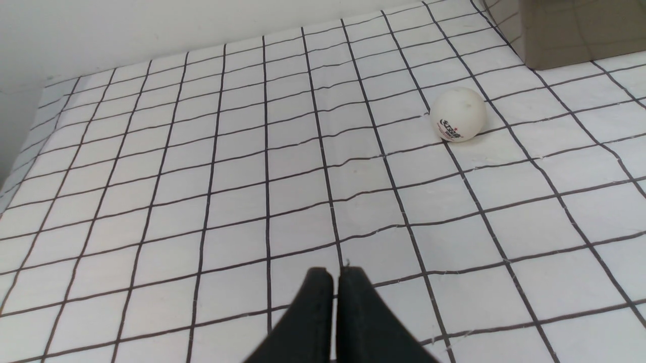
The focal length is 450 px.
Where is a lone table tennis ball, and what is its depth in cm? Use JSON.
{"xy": [459, 114], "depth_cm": 32.0}
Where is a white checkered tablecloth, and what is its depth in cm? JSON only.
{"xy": [202, 201], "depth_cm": 34.8}
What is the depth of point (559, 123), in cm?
33.7
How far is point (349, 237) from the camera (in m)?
0.296
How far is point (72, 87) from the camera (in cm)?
53.8
